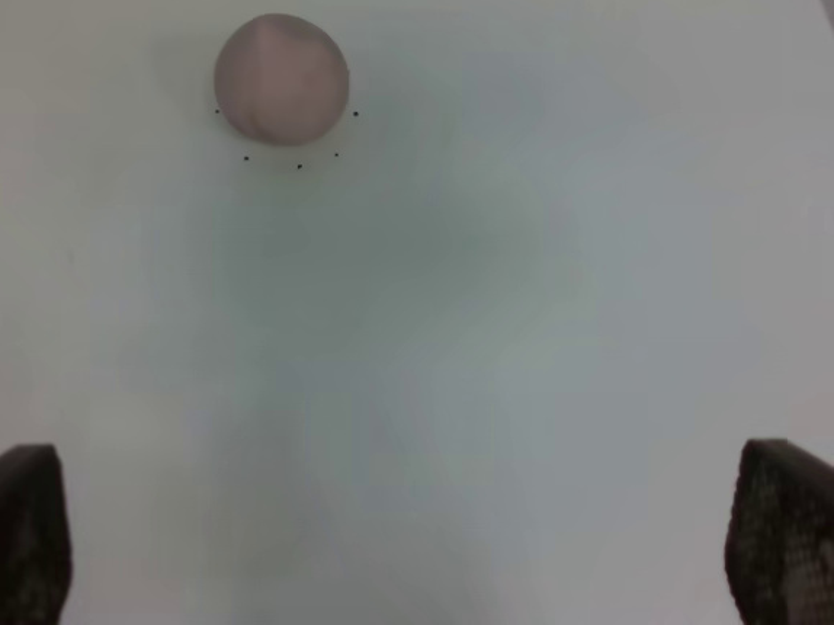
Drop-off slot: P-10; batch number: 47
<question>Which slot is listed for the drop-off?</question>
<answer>P-10</answer>
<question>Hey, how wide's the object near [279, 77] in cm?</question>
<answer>about 6.4 cm</answer>
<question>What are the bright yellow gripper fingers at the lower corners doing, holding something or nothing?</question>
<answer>They're dark, not yellow, and hold nothing.</answer>
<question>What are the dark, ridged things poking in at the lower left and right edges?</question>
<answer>The gripper's fingers</answer>
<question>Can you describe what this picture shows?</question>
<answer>A round, dull pink object with a few small black dots near it sits on a plain pale surface, with dark gripper fingers at the lower left and right edges.</answer>
